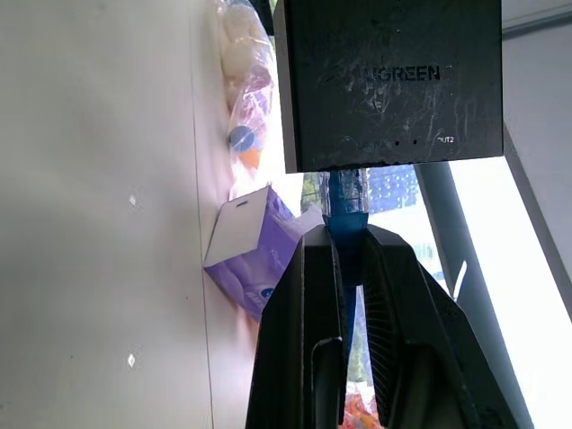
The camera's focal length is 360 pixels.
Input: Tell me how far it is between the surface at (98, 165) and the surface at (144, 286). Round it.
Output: about 7 cm
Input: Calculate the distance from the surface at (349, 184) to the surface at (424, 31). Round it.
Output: about 4 cm
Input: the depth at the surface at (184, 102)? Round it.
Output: about 34 cm
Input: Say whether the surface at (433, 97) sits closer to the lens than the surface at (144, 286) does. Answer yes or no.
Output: yes
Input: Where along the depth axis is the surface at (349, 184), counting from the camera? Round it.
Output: about 9 cm
